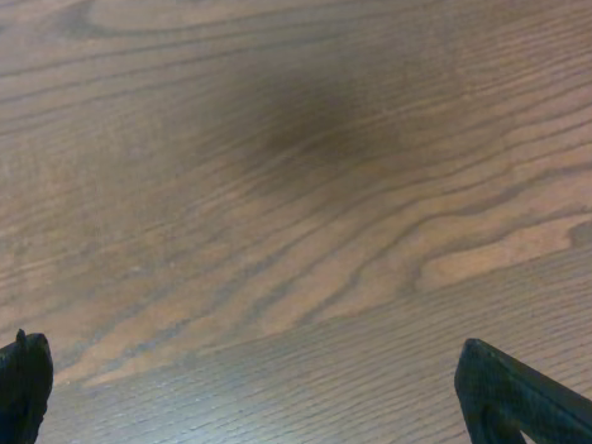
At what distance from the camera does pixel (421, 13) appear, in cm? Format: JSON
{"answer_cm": 32}
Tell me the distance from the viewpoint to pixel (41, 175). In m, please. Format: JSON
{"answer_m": 0.28}
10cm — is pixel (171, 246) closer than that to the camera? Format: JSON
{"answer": false}
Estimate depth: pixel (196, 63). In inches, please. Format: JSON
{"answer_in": 12}
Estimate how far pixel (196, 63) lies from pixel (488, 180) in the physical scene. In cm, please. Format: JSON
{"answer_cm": 22}
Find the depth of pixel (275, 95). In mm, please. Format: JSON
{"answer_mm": 299}
